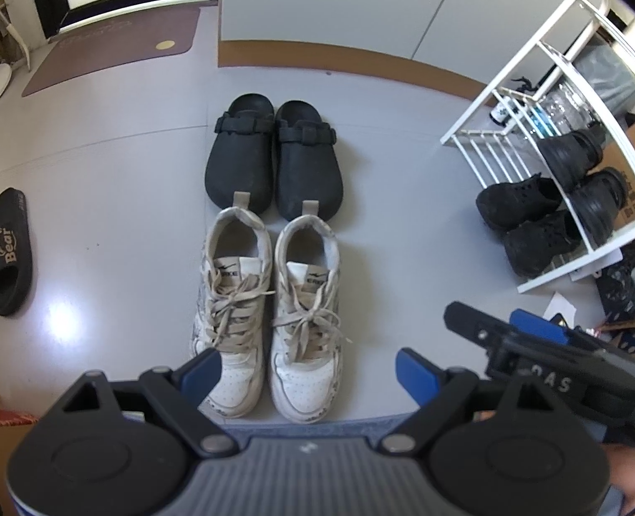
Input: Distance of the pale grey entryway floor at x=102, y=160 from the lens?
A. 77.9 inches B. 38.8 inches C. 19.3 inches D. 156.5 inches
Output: C.
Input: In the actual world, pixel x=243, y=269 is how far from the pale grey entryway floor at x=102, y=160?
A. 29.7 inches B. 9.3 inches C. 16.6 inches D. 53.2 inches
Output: C.
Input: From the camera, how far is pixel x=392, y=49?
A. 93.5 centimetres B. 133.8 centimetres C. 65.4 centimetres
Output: C.
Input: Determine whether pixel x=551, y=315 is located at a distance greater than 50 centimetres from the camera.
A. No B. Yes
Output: B.
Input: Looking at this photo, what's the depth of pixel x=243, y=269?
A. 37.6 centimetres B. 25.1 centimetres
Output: A.
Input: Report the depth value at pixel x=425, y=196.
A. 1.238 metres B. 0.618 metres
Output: B.
